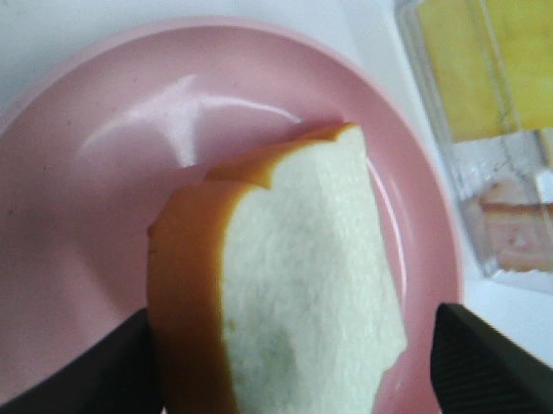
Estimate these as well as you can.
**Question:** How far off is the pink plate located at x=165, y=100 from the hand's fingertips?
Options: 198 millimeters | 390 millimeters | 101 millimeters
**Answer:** 101 millimeters

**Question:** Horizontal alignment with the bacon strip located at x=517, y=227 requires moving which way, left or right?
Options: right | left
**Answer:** right

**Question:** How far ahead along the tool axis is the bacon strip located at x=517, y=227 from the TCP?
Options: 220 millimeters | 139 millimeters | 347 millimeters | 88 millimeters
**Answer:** 139 millimeters

